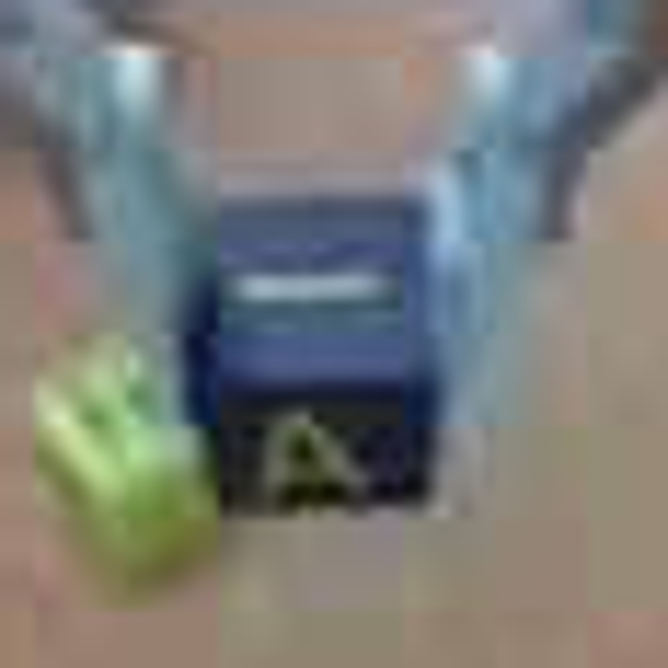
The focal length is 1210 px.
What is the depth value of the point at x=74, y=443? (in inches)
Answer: 11.7 inches
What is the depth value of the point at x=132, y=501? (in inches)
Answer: 11.5 inches
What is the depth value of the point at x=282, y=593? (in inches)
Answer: 12.4 inches
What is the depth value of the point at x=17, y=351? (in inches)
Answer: 14.6 inches
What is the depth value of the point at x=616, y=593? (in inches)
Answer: 12.3 inches
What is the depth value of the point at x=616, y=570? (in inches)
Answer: 12.5 inches
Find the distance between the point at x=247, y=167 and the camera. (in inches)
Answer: 16.6 inches
